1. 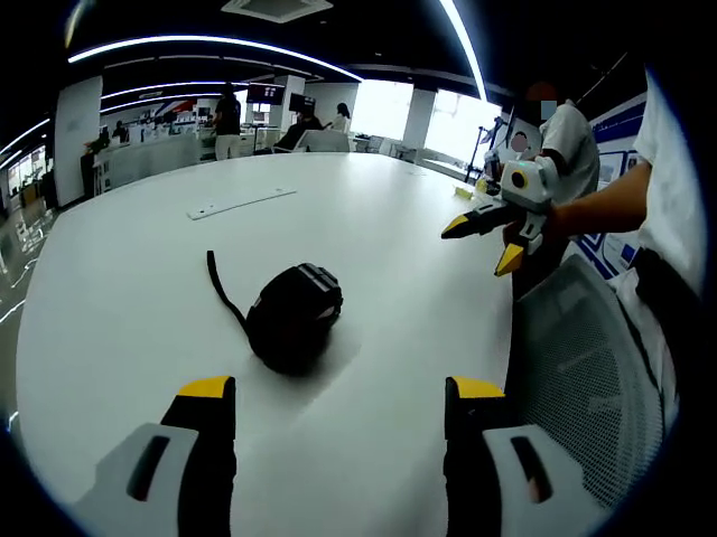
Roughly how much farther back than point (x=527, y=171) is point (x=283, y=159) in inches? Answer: 31.6 inches
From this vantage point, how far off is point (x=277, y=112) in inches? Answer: 148.4 inches
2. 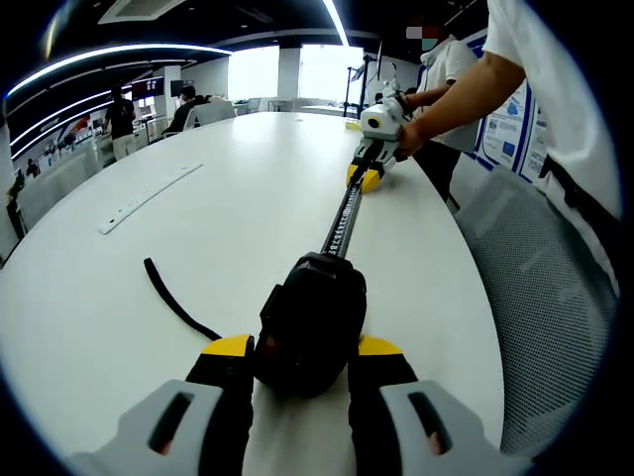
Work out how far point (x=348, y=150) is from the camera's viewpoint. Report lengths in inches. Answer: 24.7 inches
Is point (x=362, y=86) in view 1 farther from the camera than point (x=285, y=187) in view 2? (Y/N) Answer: Y
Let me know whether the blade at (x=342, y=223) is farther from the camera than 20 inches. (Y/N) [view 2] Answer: N
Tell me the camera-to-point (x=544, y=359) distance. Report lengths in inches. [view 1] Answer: 8.9 inches
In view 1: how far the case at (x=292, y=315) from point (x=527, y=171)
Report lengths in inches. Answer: 13.1 inches
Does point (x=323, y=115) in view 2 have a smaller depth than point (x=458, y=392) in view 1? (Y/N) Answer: N
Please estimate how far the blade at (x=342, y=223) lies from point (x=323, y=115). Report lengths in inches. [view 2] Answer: 67.2 inches
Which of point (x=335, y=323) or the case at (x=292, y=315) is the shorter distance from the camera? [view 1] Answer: The case at (x=292, y=315)
